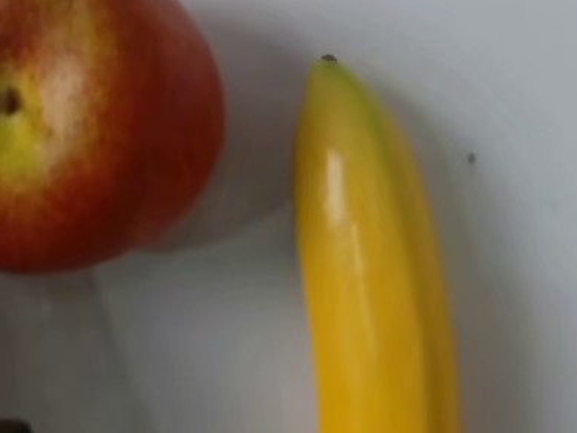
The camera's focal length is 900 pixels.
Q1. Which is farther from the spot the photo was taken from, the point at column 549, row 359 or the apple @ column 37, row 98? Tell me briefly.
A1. That's the point at column 549, row 359.

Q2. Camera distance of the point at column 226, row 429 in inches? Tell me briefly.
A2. Depth: 11.0 inches.

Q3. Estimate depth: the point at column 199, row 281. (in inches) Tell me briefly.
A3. I'd estimate 10.8 inches.

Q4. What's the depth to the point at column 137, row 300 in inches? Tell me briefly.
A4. About 10.9 inches from the camera.

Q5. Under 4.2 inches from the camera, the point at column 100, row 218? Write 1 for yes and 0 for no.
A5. 0

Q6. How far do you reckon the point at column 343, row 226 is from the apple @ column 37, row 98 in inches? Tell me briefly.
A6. It comes to 2.9 inches.

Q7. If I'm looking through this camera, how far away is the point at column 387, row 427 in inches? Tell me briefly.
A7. Estimated at 8.4 inches.

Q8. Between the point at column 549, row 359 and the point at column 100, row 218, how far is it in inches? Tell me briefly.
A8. It comes to 5.5 inches.

